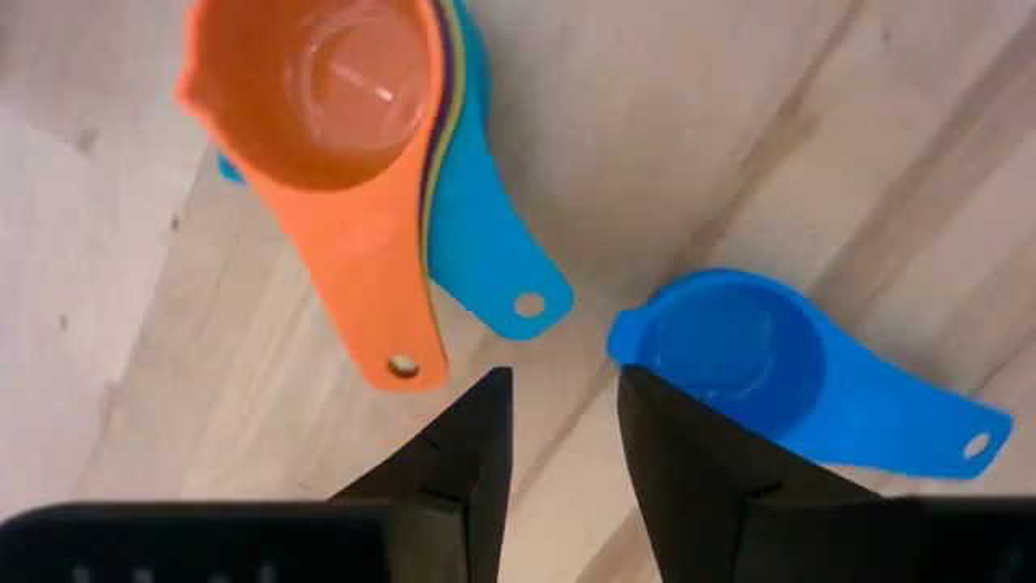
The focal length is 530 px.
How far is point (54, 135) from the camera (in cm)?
22.3
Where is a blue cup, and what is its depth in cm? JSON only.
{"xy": [737, 347], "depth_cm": 18.7}
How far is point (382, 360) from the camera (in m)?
0.173
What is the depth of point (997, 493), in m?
0.201
